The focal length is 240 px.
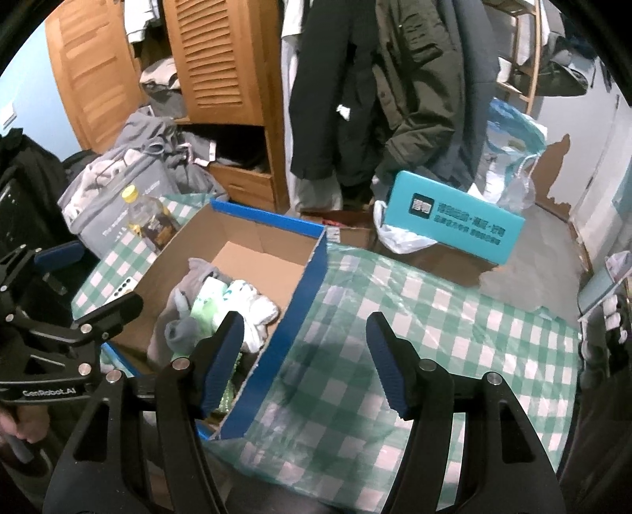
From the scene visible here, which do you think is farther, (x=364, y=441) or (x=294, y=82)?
(x=294, y=82)

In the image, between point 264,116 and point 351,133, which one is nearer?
point 351,133

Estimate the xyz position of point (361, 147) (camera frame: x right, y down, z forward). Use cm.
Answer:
(13.6, -26.5, 54.6)

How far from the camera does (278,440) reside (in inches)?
10.03

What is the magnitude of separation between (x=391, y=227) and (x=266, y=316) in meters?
0.37

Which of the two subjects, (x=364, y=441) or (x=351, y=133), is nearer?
(x=364, y=441)

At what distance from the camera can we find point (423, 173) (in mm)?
489

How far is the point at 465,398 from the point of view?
0.06m

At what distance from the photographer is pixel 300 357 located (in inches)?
12.95

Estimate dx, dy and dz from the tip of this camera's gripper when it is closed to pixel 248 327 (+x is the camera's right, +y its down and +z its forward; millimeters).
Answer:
(-82, 64, 197)

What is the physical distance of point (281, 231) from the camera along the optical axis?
38.3cm

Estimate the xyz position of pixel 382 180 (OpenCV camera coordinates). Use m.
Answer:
(0.175, -0.172, 0.522)

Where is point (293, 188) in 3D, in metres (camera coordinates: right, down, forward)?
(-0.044, -0.228, 0.803)

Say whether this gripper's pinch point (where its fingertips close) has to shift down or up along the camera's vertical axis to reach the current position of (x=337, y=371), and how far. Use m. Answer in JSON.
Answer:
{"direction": "down", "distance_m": 0.128}

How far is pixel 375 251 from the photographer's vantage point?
793 millimetres

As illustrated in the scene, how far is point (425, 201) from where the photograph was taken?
19.09 inches

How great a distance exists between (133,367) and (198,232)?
252 millimetres

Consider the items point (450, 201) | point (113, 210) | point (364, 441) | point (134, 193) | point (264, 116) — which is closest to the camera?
point (364, 441)

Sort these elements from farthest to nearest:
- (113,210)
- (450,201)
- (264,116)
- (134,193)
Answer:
(264,116) > (113,210) > (450,201) > (134,193)

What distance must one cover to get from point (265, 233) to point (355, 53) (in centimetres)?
45.4

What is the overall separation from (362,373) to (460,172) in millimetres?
470

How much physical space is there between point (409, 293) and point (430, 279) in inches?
2.00

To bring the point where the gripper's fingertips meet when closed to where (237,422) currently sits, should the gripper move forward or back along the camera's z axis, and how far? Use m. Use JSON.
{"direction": "forward", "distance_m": 0.091}

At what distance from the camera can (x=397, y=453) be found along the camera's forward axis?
23.8cm

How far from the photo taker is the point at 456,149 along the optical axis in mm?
435

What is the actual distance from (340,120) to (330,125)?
0.03m

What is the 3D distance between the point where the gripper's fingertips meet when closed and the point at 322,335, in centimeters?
23.2
